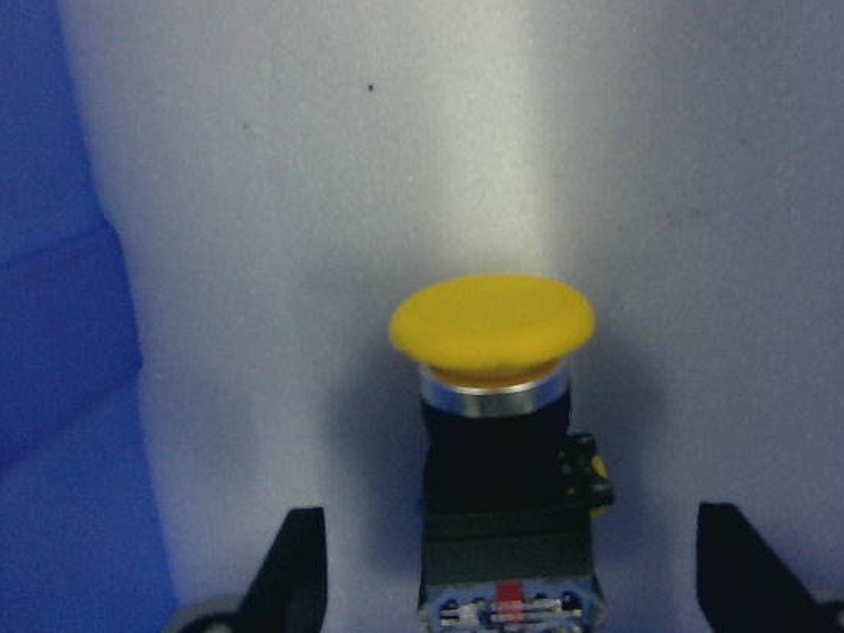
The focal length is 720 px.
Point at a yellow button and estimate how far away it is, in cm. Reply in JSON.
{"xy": [485, 325], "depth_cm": 13.5}
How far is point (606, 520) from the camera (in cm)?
17.2
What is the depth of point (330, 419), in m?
0.168
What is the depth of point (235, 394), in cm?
16.8
